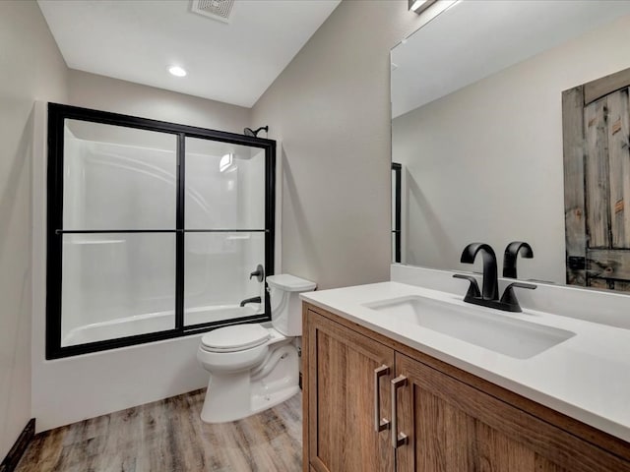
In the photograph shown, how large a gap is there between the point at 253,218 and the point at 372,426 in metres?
2.05

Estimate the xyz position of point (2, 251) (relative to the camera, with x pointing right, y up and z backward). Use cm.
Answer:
(-145, -7, -136)

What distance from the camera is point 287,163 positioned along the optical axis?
2418 millimetres

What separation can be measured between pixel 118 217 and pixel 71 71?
134 cm

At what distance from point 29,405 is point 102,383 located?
0.33 meters

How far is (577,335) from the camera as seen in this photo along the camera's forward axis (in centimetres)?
72

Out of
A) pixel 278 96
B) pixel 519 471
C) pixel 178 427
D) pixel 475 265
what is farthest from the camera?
pixel 278 96

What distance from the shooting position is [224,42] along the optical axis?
7.03 feet

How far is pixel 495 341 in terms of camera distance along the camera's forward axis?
0.90m

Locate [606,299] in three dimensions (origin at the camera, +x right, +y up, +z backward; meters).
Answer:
(0.79, -0.17, -0.80)

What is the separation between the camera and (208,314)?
8.55 ft

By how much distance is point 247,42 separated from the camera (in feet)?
7.00

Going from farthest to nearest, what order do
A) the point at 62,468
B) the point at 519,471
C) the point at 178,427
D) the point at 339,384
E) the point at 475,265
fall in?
the point at 178,427, the point at 62,468, the point at 475,265, the point at 339,384, the point at 519,471

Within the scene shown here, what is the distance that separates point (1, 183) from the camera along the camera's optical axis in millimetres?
1352

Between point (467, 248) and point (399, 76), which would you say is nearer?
point (467, 248)

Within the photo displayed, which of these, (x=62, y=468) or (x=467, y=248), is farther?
(x=62, y=468)

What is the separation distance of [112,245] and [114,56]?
1528mm

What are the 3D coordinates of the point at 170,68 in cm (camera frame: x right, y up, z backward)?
(-123, 143, -251)

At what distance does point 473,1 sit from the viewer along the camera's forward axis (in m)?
1.13

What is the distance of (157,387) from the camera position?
6.45 ft

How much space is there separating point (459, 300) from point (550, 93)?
73 cm

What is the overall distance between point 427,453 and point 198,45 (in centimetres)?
268

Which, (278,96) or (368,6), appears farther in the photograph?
(278,96)
